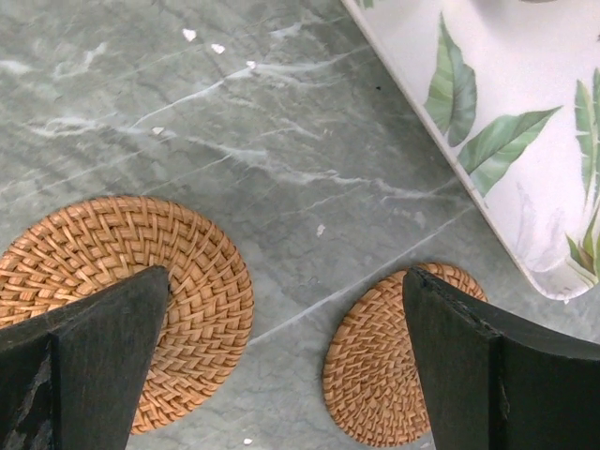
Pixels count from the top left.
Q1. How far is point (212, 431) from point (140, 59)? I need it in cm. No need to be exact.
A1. 16

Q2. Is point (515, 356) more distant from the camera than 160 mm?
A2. nope

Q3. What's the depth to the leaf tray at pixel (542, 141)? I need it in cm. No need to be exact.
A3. 21

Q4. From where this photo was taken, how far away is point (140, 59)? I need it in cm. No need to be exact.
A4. 14

